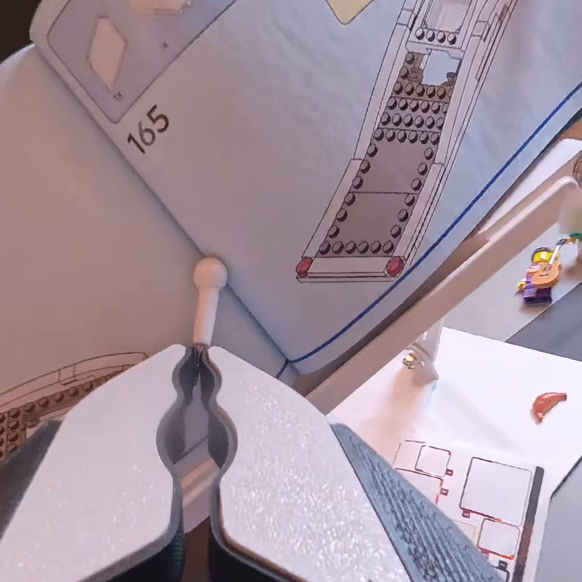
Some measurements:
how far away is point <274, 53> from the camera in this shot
Approximately 14.3 centimetres.
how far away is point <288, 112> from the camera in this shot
Approximately 14.5 centimetres.
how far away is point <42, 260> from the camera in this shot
Approximately 12.6 centimetres.
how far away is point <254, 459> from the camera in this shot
Approximately 8.2 centimetres.
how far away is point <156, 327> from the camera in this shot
Approximately 13.9 centimetres.
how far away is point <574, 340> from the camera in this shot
Approximately 31.6 centimetres.
